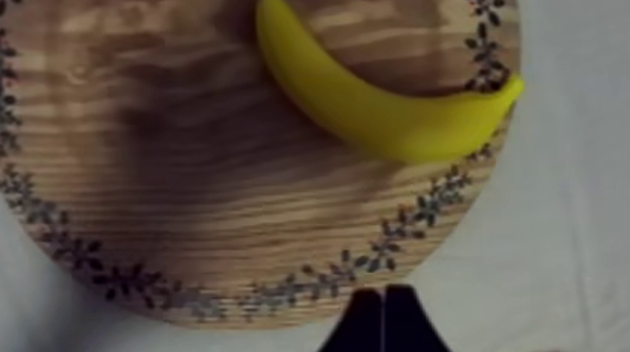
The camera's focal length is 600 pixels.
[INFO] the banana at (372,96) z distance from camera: 11.1in
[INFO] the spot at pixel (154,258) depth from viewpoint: 12.1in
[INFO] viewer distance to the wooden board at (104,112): 11.6in
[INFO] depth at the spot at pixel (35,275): 12.0in
